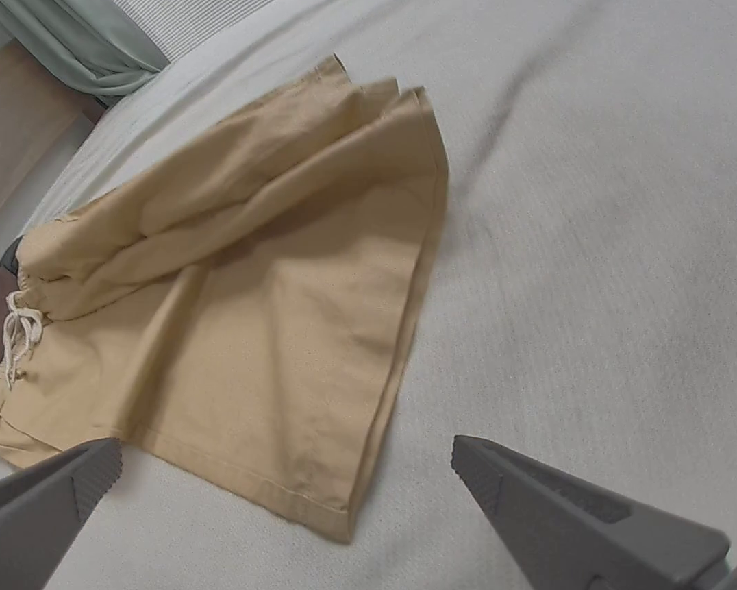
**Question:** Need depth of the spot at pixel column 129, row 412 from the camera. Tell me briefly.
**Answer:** Looks like 0.164 m.

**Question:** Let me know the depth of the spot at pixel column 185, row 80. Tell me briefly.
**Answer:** Roughly 0.634 m.

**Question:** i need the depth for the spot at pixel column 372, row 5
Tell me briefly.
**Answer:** Roughly 0.386 m.

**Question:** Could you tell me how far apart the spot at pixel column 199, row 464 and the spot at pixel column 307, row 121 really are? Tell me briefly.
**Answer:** Just about 0.179 m.

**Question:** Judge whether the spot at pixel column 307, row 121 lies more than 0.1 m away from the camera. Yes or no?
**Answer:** yes

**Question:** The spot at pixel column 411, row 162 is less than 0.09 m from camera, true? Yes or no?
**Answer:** no

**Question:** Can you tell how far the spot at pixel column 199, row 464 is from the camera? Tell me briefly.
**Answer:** It's about 0.151 m away.

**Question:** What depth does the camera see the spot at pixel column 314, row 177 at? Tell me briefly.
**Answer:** The spot at pixel column 314, row 177 sits about 0.169 m away.

